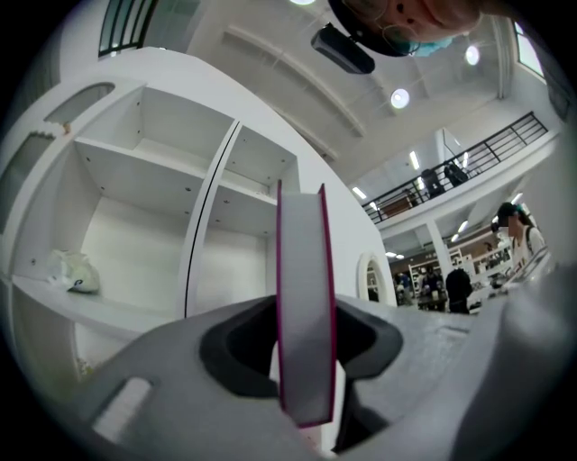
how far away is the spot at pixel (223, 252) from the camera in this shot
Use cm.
About 44.2 cm
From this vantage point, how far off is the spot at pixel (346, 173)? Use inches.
About 146.5 in
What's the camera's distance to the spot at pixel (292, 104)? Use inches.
About 108.8 in
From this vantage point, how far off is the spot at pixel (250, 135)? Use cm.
About 43.2 cm
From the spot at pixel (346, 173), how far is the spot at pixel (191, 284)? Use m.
About 4.319 m
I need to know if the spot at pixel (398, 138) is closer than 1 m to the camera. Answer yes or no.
No
